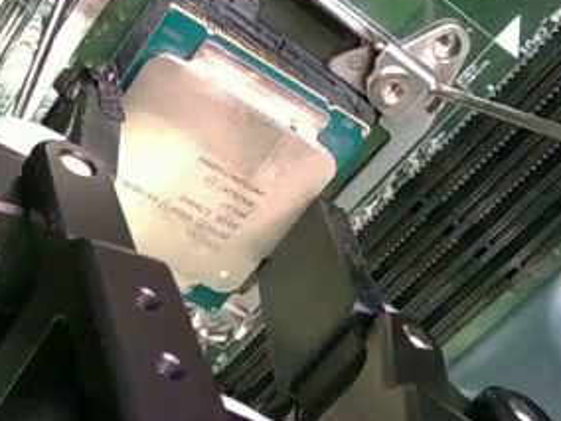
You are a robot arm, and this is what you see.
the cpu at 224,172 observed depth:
0.15 m
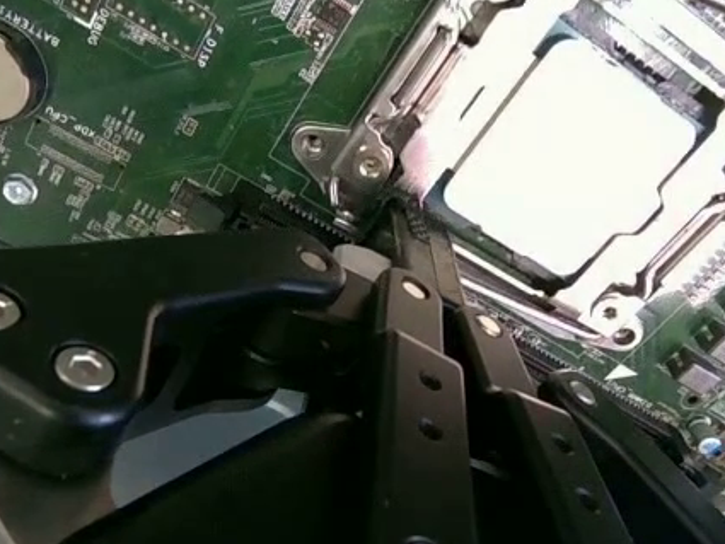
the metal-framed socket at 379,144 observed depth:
0.15 m
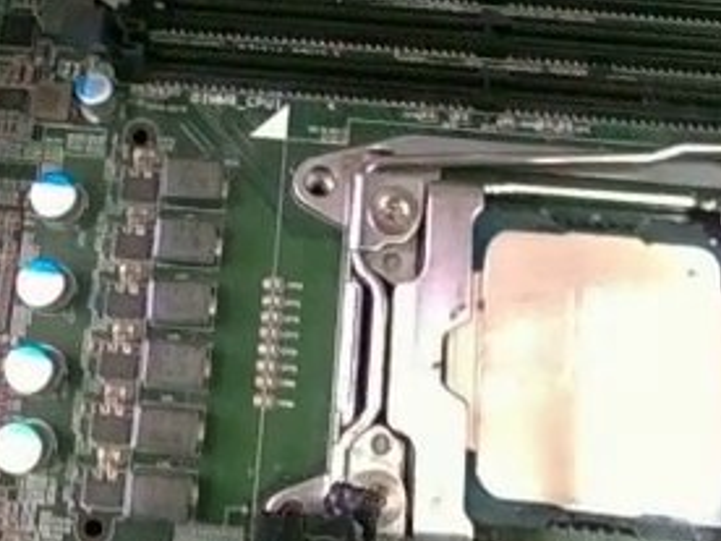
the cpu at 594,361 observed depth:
0.17 m
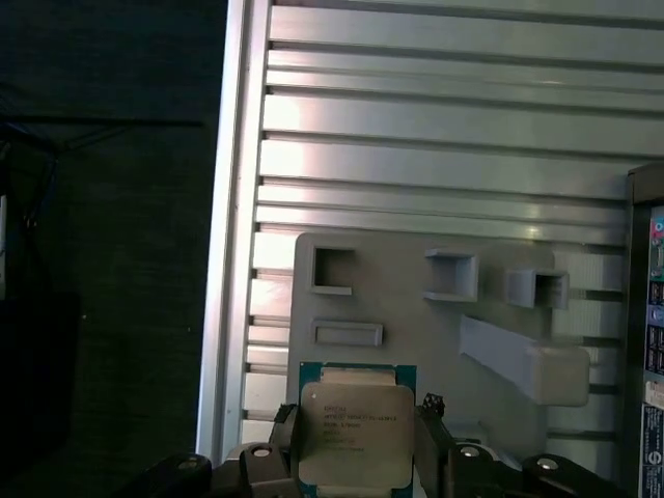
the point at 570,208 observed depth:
0.35 m
